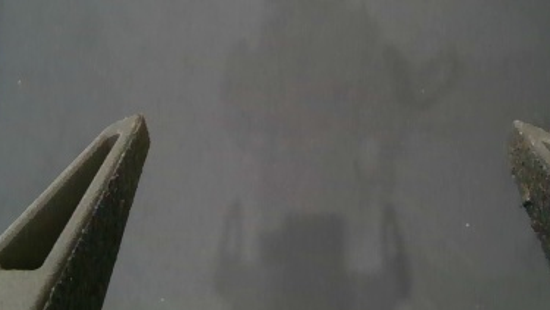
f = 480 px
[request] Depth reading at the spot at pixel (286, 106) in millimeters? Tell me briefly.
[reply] 343mm or so.
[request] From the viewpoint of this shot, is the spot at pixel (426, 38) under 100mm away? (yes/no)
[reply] No.
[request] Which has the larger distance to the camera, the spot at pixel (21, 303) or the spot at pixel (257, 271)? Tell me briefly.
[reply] The spot at pixel (257, 271) is deeper.
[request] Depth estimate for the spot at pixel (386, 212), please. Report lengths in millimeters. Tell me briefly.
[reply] Close to 330mm.
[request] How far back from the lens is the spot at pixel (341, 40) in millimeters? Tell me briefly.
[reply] Its depth is about 344mm.
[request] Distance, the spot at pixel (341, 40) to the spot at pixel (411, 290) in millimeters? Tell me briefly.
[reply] 182mm
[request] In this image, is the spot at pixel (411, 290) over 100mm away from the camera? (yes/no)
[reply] Yes.
